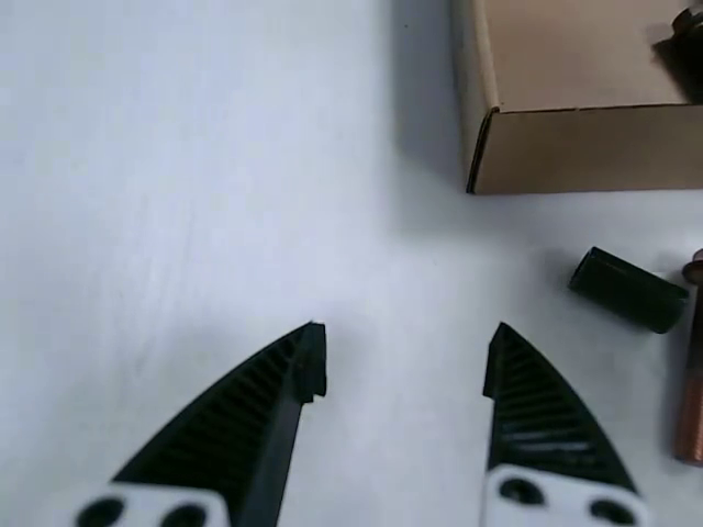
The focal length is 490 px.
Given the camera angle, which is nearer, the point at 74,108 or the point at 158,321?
the point at 158,321

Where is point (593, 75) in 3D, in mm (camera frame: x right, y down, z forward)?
(113, -88, 233)

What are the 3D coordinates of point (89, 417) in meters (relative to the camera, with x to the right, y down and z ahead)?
(-0.097, 0.057, 0.184)

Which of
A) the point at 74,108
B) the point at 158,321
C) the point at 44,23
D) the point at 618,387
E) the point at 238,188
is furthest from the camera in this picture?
the point at 44,23

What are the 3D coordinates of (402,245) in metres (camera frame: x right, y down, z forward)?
(0.021, -0.008, 0.206)

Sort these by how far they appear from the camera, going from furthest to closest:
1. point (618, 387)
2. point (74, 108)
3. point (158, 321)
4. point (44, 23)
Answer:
point (44, 23) → point (74, 108) → point (158, 321) → point (618, 387)

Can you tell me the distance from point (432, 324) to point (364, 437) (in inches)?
1.91

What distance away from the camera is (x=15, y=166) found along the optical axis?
0.794ft

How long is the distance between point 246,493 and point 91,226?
183 mm

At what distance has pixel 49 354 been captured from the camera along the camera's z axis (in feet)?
0.643

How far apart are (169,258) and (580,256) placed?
0.553 feet

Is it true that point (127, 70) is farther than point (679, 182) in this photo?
Yes

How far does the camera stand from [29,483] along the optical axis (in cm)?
17.5

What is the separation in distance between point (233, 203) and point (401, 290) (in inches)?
3.36

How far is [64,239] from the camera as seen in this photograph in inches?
8.66

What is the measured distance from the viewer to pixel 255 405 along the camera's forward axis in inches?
3.95

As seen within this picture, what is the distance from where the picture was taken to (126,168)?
23.5cm

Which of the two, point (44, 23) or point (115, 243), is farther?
point (44, 23)

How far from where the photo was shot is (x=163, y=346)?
0.635 ft

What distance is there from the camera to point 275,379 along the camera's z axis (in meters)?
0.111

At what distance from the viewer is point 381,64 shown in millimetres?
253

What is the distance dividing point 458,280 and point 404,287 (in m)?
0.021
